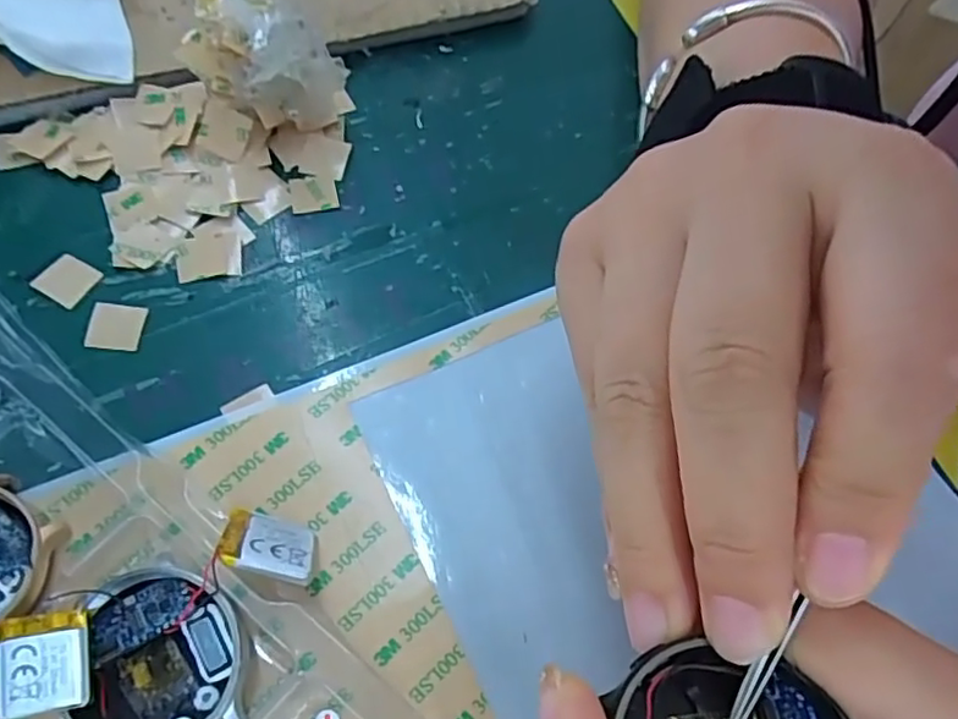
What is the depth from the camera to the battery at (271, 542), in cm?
18.2
